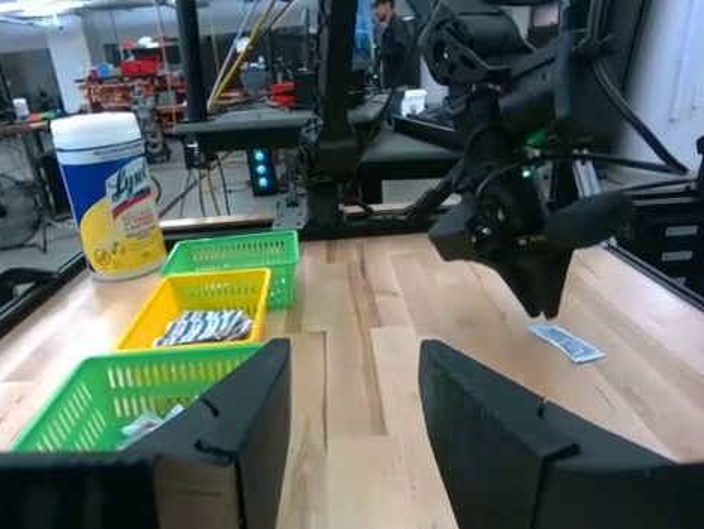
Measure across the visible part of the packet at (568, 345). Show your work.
Actual span: about 7.3 cm
Edges: (533, 324), (594, 361)
Apparent span = sqrt((594 - 533)^2 + (361 - 324)^2) = 71 px
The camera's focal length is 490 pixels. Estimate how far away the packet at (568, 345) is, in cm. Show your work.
Distance from the camera = focal length * actual span / apparent span = 490 * 7.3 / 71 = 50.4 cm
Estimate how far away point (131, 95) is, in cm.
424.0
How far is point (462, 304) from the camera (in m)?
0.56
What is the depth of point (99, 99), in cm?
419.8
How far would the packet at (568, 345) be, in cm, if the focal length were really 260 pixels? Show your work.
Distance from the camera = focal length * actual span / apparent span = 260 * 7.3 / 71 = 26.7 cm
